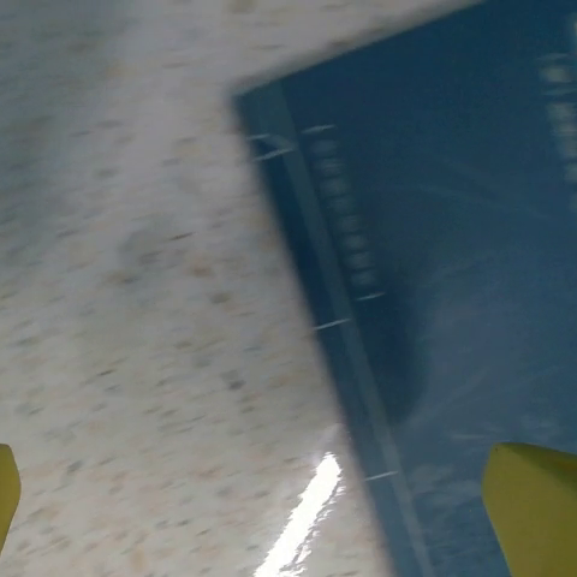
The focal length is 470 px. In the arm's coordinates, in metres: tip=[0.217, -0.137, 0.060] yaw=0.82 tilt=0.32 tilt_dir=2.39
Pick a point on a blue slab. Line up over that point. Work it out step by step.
Blue slab: pixel (433, 302)
Going straight down, the gripper lands at: (248, 383)
Error right in the image: about 0.051 m
Error up in the image: about 0.026 m
Image right, in the arm's axes = (cos(yaw), sin(yaw)) = (cos(0.82), sin(0.82)) = (0.682, 0.731)
Image up, in the arm's axes = (-sin(yaw), cos(yaw)) = (-0.731, 0.682)
Move = error right * image right + error up * image up = 0.051 * (0.682, 0.731) + 0.026 * (-0.731, 0.682) = (0.016, 0.055) m
Target = tip + move = (0.217, -0.137) + (0.016, 0.055) = (0.233, -0.082) m
Distance to move = sqrt(0.016^2 + 0.055^2) = 0.057 m
Already lined up (within 0.02 m)? 0.057 >= 0.02, so no
